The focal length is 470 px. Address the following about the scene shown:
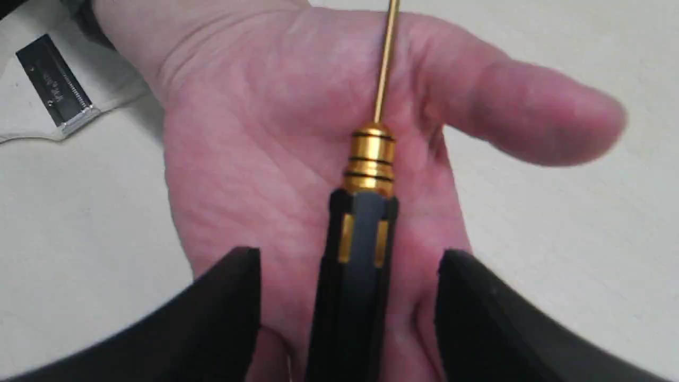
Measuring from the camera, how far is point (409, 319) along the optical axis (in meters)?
0.123

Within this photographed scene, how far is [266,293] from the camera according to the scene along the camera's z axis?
0.123 meters

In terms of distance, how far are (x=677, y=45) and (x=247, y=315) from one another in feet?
1.062

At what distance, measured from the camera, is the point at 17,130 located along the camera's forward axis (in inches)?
13.29

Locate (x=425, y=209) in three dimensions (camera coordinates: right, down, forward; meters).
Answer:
(0.023, 0.008, 0.127)

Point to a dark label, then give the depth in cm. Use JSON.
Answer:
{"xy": [52, 84], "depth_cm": 35.1}

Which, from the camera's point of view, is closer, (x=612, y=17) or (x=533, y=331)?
(x=533, y=331)

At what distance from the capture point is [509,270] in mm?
251

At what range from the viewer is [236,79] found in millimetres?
134

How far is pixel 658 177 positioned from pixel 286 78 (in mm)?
235

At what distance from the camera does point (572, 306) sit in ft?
0.785

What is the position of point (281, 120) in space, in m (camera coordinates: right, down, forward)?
(-0.016, -0.016, 0.129)

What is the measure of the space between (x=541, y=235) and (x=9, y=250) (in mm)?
316

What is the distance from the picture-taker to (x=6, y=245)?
0.975ft

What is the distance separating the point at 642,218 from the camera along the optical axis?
0.254 metres

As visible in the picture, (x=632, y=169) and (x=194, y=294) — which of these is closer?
(x=194, y=294)

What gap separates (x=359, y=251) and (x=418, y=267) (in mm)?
21

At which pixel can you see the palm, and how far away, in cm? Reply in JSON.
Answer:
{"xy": [255, 133], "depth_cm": 13.2}

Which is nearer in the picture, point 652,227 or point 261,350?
point 261,350

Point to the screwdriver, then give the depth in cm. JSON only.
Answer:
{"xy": [366, 159], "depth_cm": 11.7}
